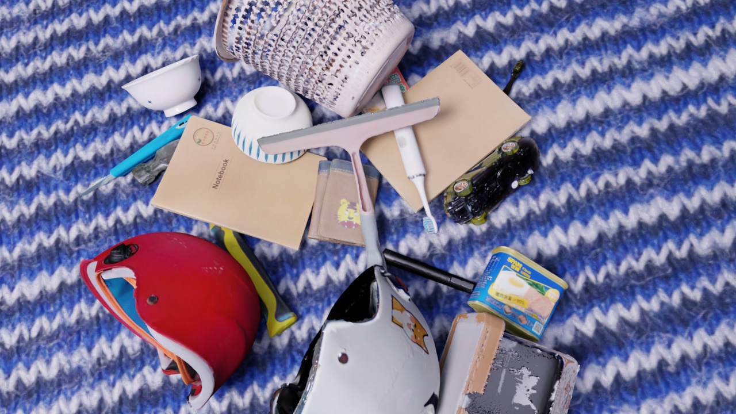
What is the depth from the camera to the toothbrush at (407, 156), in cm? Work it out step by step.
Opposite edges: (388, 83), (433, 233)
Actual span across the view ≈ 21.3 cm
Apparent span = √((433 - 388)² + (233 - 83)²) = 157 px
Focal length ≈ 530 px
Depth = focal length · actual span / apparent span = 530 · 21.3 / 157 = 71.9 cm
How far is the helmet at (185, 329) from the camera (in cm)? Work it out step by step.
Opposite edges: (82, 261), (206, 403)
Actual span across the view ≈ 23.3 cm
Apparent span = √((206 - 82)² + (403 - 261)²) = 189 px
Depth = focal length · actual span / apparent span = 530 · 23.3 / 189 = 65.3 cm
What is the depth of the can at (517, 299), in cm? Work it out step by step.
Opposite edges: (482, 273), (553, 311)
Actual span across the view ≈ 10.3 cm
Apparent span = √((553 - 482)² + (311 - 273)²) = 81 px
Depth = focal length · actual span / apparent span = 530 · 10.3 / 81 = 67.4 cm
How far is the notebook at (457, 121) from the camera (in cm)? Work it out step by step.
Opposite edges: (385, 179), (497, 85)
Actual span across the view ≈ 20.6 cm
Apparent span = √((497 - 385)² + (179 - 85)²) = 146 px
Depth = focal length · actual span / apparent span = 530 · 20.6 / 146 = 74.8 cm
